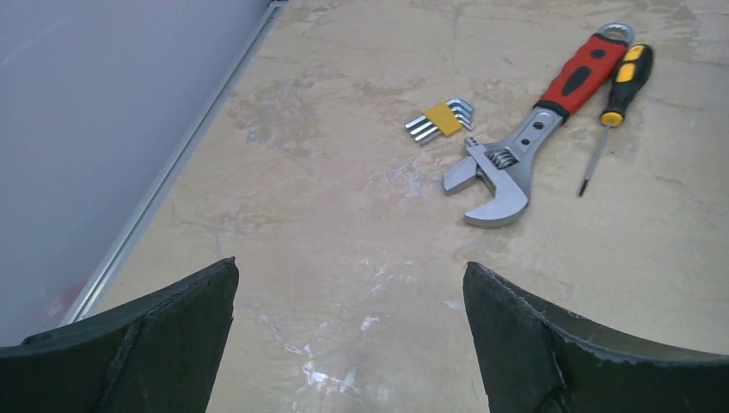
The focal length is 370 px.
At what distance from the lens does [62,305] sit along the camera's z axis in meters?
0.322

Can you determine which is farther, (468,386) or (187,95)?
(187,95)

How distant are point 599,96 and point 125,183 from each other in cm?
45.4

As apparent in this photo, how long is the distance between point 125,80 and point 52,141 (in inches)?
3.52

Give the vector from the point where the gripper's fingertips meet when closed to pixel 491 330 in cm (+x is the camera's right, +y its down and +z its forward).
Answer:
(4.6, 1.4, -3.2)

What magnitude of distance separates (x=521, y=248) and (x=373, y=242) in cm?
10.6

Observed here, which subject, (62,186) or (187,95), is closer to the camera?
(62,186)

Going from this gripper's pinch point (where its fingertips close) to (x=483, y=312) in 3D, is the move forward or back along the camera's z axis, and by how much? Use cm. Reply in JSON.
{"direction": "back", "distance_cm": 2.5}

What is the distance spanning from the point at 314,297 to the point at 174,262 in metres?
0.125

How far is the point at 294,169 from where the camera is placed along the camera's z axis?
0.328 m

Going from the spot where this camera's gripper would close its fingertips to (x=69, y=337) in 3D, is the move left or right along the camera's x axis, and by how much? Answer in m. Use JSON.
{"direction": "left", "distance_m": 0.053}

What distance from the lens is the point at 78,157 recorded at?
0.323 m

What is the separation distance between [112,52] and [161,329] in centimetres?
35.5

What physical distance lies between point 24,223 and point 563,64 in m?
0.483

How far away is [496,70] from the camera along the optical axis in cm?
35.4

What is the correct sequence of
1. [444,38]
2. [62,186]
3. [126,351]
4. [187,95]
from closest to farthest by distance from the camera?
[126,351] < [62,186] < [444,38] < [187,95]

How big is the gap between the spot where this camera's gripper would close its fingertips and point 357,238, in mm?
135

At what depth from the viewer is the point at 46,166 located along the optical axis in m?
0.301

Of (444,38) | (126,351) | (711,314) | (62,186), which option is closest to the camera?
(126,351)

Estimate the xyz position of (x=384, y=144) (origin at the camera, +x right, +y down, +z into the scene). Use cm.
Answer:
(1.3, -5.8, 32.8)

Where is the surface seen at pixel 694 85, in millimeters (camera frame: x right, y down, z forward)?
(273, -104, 308)

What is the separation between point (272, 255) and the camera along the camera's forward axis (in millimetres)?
287

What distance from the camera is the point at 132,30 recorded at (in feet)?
1.158

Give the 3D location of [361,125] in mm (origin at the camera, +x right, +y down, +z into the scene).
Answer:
(-8, -79, 344)

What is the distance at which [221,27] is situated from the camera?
46.2 cm

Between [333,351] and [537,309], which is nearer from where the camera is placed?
[537,309]

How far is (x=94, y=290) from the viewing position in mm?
320
